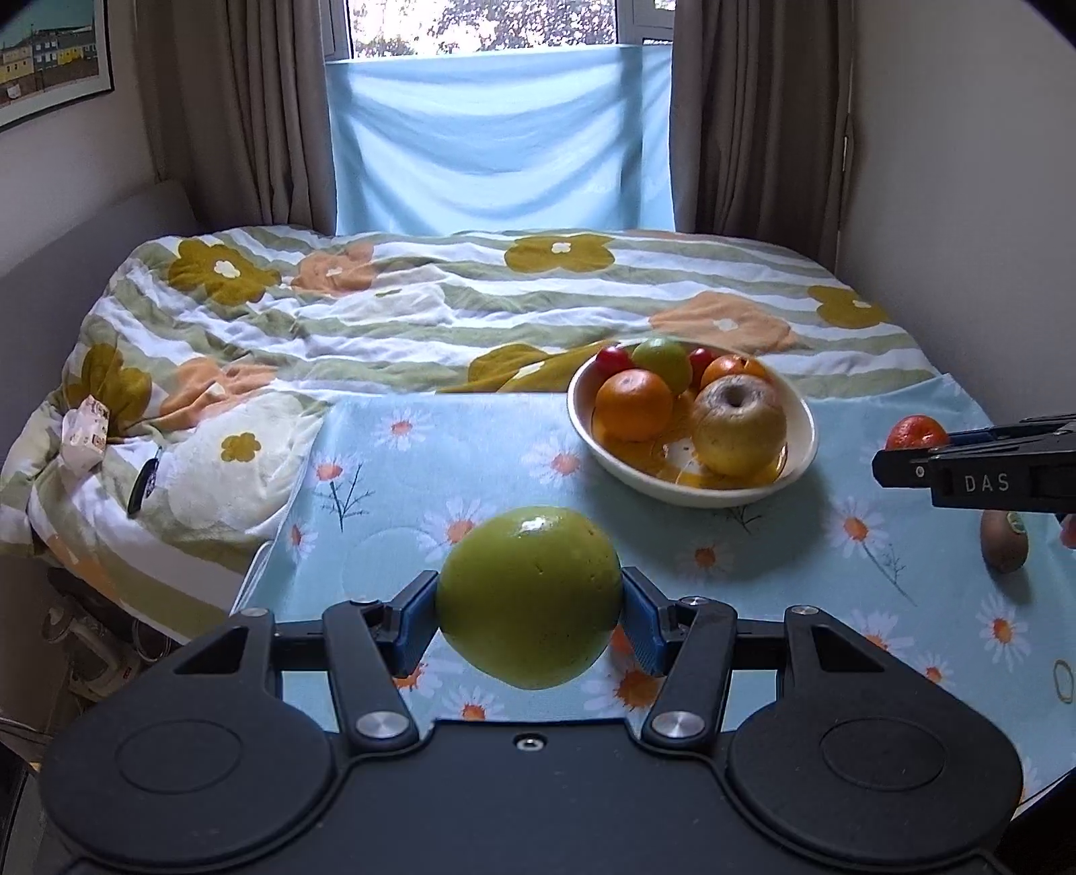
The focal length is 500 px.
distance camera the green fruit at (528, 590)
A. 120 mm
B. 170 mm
A.
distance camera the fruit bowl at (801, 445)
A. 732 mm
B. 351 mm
B.
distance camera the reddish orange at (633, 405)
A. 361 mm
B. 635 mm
A.
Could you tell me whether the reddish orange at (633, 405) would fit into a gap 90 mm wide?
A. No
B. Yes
B.
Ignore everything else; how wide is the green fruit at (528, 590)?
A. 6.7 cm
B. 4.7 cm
B.
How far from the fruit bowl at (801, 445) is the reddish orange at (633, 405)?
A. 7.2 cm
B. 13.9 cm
B.
